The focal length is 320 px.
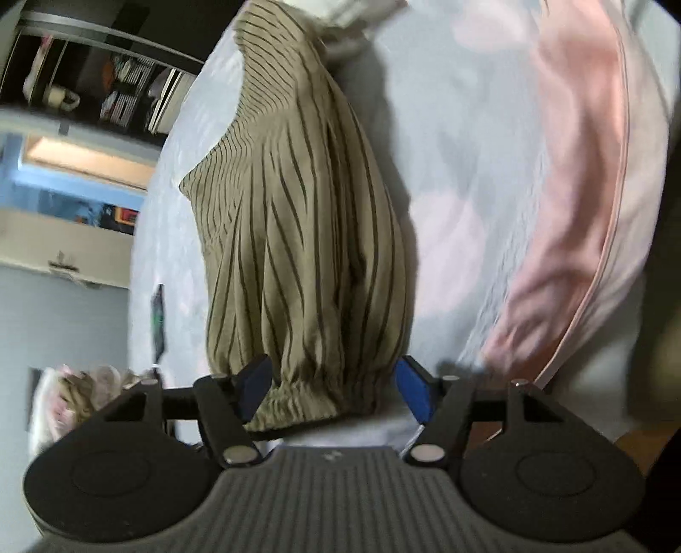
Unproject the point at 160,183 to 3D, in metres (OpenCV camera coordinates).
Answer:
(-0.711, -0.414, 1.084)

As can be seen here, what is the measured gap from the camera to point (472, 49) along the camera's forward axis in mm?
175

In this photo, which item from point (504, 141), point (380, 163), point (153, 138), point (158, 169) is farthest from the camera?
point (153, 138)

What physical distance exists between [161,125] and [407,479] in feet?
9.877

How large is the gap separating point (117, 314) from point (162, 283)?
69.47 inches

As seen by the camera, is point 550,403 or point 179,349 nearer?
point 550,403

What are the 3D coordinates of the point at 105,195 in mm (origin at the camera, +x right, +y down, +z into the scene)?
(-2852, -1114, 3030)

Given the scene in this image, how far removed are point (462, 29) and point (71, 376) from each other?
2.576ft

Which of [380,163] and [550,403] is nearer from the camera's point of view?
[550,403]

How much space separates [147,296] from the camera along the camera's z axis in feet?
2.573

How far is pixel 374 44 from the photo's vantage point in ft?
0.852

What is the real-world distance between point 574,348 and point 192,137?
994 millimetres

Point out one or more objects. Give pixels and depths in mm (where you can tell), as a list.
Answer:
- shorts (306,238)
- pink cloth (586,191): 106 mm

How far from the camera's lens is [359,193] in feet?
0.555

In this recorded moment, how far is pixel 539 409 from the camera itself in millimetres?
69

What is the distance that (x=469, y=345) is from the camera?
0.165 m

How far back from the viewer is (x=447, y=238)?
0.182 meters

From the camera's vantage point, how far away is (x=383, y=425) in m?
0.178
